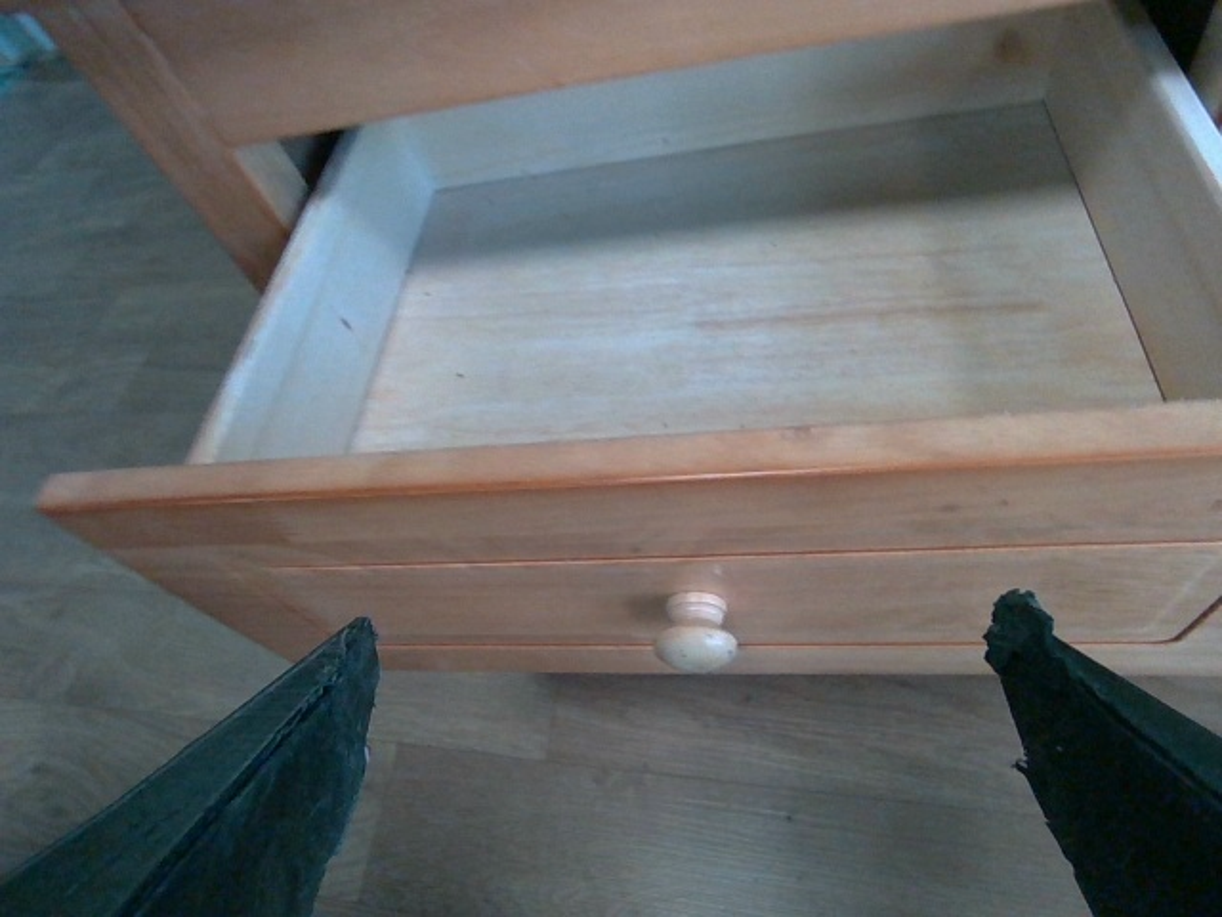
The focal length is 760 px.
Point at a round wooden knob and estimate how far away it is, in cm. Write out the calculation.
Location: (694, 648)
Edges: (695, 593), (695, 673)
Size in the image = 673 - 593 = 80 px
Real size ≈ 2.3 cm
Distance = focal length * real size / size in the image = 760 * 2.3 / 80 = 21.8 cm
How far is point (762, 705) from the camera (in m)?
0.545
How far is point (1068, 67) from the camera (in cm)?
34.1
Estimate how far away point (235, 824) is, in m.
0.069
